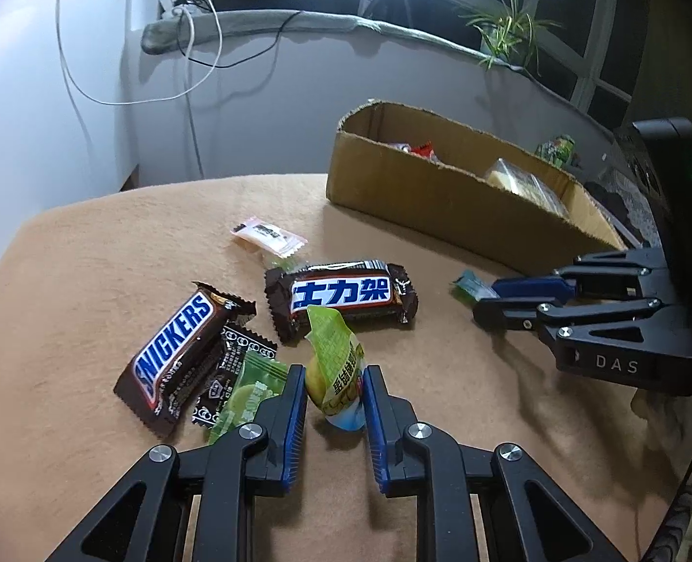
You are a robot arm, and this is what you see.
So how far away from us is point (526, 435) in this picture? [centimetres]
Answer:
Roughly 12.3 centimetres.
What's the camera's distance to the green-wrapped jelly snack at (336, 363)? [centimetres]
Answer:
9.8 centimetres or so.
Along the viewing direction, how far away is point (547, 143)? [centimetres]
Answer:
The camera is 71.2 centimetres from point (547, 143).
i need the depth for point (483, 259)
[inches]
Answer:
The camera is 8.7 inches from point (483, 259).
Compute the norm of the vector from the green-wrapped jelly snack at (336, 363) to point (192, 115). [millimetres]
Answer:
That's roughly 638 millimetres.
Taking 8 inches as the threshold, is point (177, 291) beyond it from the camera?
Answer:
no
